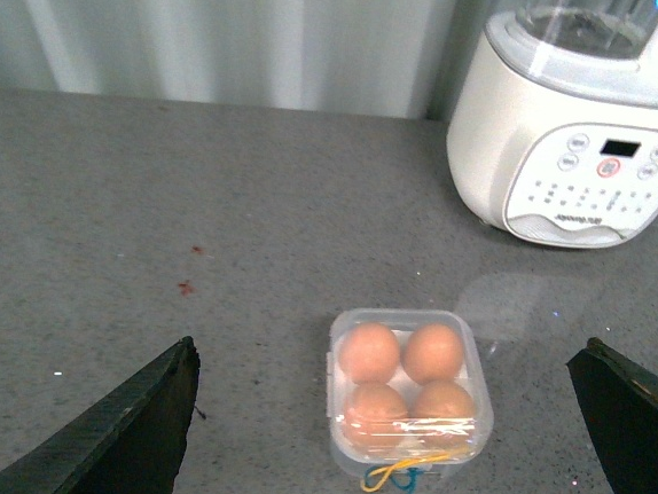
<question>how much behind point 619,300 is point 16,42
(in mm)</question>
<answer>162mm</answer>
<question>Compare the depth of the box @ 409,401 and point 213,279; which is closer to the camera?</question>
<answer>the box @ 409,401</answer>
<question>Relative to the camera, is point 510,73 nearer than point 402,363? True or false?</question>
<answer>false</answer>
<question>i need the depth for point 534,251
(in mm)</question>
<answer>469mm</answer>
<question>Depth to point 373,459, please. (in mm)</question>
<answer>266mm</answer>
